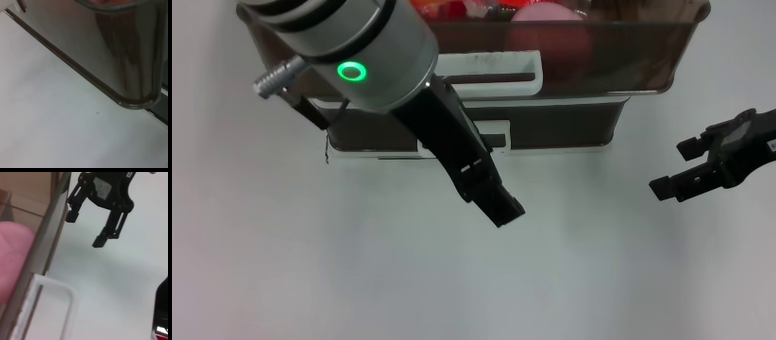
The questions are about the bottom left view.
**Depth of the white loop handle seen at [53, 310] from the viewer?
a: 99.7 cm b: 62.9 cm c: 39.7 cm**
c

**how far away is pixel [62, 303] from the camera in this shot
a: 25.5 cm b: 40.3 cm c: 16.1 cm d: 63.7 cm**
b

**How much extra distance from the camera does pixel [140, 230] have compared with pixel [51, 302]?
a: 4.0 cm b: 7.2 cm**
b

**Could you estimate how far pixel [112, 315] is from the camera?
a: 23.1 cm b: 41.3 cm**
b

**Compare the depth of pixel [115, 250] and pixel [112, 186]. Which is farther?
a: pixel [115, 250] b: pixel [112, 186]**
a

